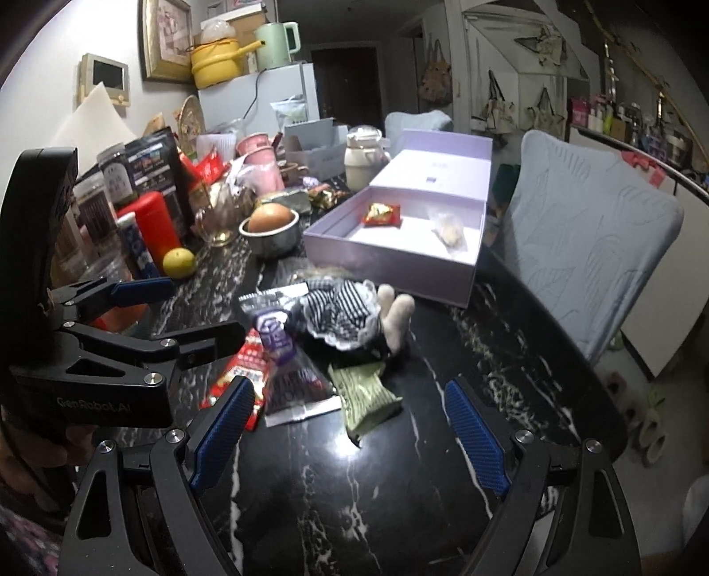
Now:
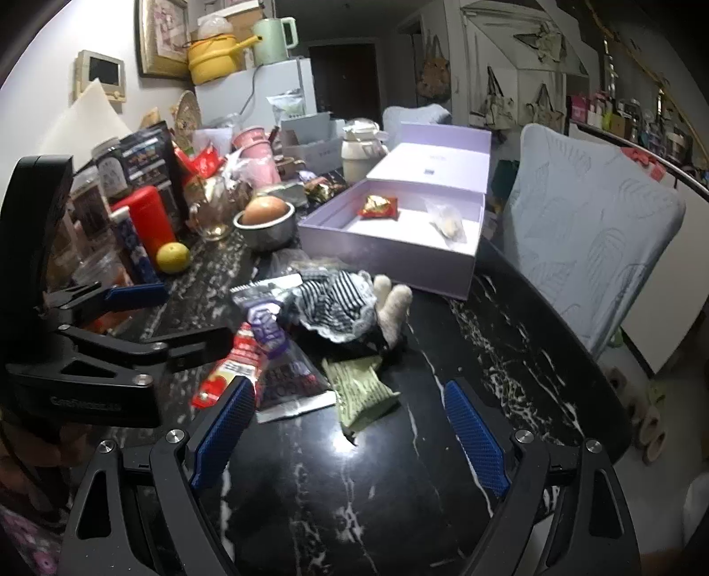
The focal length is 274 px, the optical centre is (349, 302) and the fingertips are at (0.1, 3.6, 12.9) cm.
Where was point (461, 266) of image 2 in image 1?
[461, 274]
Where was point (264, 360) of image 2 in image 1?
[272, 366]
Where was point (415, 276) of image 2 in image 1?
[417, 285]
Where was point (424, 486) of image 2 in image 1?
[425, 486]
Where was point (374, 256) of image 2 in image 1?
[377, 265]
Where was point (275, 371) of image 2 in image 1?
[283, 377]
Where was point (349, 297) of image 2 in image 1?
[354, 307]
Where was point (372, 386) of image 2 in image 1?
[376, 391]
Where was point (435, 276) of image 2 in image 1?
[437, 284]
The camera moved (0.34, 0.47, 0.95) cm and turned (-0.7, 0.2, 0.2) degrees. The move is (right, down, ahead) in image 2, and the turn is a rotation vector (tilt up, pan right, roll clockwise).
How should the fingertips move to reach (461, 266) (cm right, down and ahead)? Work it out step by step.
Match in image 1: (461, 274)
Lens distortion: small
With the camera's turn undone = (461, 274) rotated by (0.7, -0.2, -0.2) degrees = (460, 270)
Disparity in y = 270 - 266 = 4 px, too small to triangulate
Estimated depth: about 26.6 cm
Right of the camera: about 11.6 cm
Down from the camera: about -3.8 cm
Offset = (right, down, depth) - fingertips = (11.6, -3.8, 26.6) - (0.1, 3.6, 12.9) = (11.5, -7.4, 13.7) cm
Would closing now pinch that exact spot? no
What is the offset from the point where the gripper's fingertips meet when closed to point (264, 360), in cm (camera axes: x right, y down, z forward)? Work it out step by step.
Match in image 1: (272, 366)
Lens distortion: small
With the camera's turn undone = (272, 366) rotated by (0.7, -0.2, -0.2) degrees = (271, 363)
Disparity in x = 271 - 264 = 7 px, too small to triangulate
Estimated depth: about 20.5 cm
Right of the camera: about -6.7 cm
Down from the camera: about 4.5 cm
Offset = (right, down, depth) - fingertips = (-6.7, 4.5, 20.5) - (0.1, 3.6, 12.9) = (-6.8, 0.9, 7.6) cm
Would closing now pinch that exact spot? no
